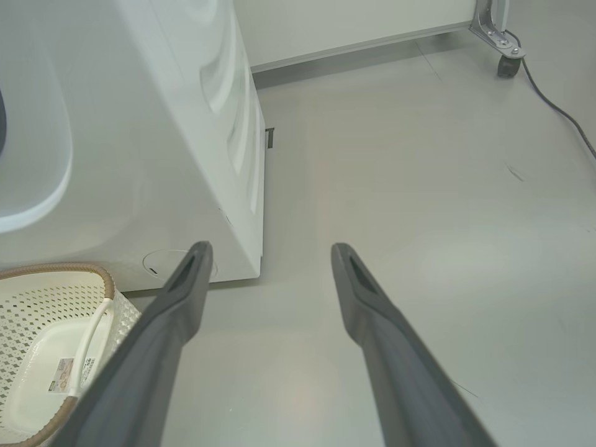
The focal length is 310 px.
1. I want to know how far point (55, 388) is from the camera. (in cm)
Roughly 40.9cm
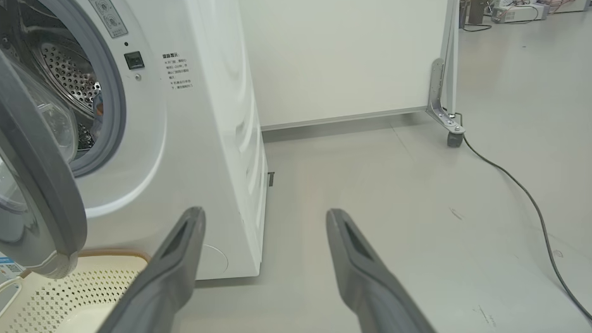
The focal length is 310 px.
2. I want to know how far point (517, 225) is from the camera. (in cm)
Roughly 73.5cm
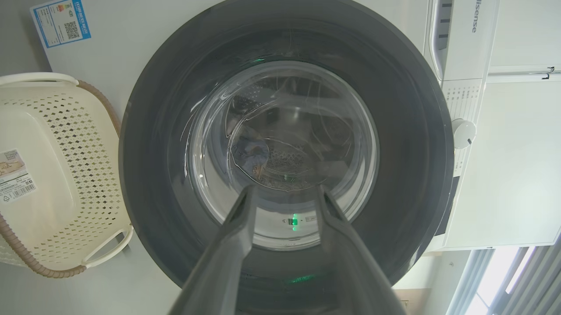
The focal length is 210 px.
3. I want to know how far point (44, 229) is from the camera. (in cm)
Roughly 37.6cm
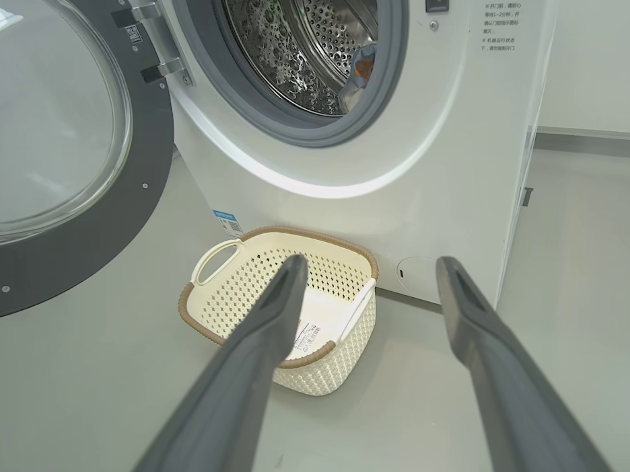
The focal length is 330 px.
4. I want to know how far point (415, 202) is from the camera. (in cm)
Roughly 44.3cm
